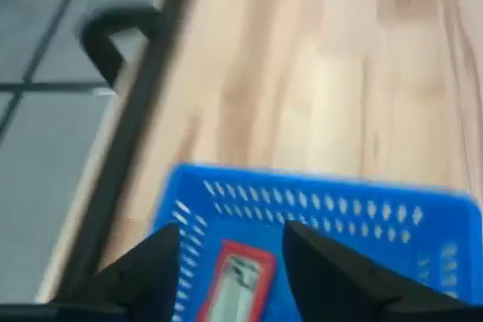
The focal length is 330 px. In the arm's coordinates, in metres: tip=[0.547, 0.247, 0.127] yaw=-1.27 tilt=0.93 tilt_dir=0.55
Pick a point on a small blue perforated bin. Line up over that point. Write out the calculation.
Small blue perforated bin: pixel (357, 221)
Where the gripper would land: (283, 301)
Offset right in the picture ≈ 0.049 m
Offset up in the picture ≈ 0.038 m
Picture right, in the arm's axes = (cos(yaw), sin(yaw)) = (cos(-1.27), sin(-1.27)) = (0.296, -0.955)
Picture up, in the arm's axes = (-sin(yaw), cos(yaw)) = (0.955, 0.296)
Move = offset right × picture right + offset up × picture up = 0.049 × (0.296, -0.955) + 0.038 × (0.955, 0.296) = (0.051, -0.036) m
Goal = tip + move = (0.547, 0.247) + (0.051, -0.036) = (0.598, 0.211) m
Length of the move = √(0.051² + (-0.036)²) = 0.062 m
Lined up before moving (within 0.02 m)? 0.062 ≥ 0.02, so no
